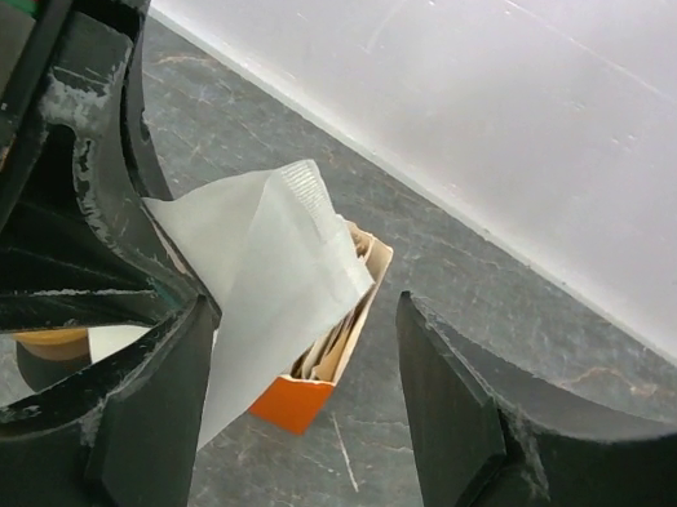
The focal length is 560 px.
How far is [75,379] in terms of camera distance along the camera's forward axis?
87 mm

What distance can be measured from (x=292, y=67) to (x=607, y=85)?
0.362 m

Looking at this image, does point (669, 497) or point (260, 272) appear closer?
point (669, 497)

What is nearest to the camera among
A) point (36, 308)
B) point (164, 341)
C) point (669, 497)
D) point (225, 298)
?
point (669, 497)

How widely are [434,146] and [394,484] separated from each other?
37.4cm

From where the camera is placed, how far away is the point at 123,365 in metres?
0.095

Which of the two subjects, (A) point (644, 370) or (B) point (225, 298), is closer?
(B) point (225, 298)

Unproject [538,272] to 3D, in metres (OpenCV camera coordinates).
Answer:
(0.232, 0.022, 0.663)

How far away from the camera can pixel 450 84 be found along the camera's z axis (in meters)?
0.602

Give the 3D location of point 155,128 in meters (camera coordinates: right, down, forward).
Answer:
(-0.210, -0.144, 0.629)

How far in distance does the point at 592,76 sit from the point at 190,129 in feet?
1.390

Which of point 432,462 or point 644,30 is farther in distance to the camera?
point 644,30

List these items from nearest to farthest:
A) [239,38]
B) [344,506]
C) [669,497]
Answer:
1. [669,497]
2. [344,506]
3. [239,38]

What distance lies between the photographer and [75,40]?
3.43 inches

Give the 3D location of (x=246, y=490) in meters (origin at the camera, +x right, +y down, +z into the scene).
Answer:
(-0.075, 0.193, 0.452)

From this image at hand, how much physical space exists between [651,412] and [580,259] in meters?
0.174

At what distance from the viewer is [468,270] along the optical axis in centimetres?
63.7

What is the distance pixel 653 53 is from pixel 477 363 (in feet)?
1.619

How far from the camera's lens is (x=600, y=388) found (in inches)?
23.55

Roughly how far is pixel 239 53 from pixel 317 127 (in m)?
0.146

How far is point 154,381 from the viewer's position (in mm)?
92

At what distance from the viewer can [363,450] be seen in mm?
495

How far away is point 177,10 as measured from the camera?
732 millimetres
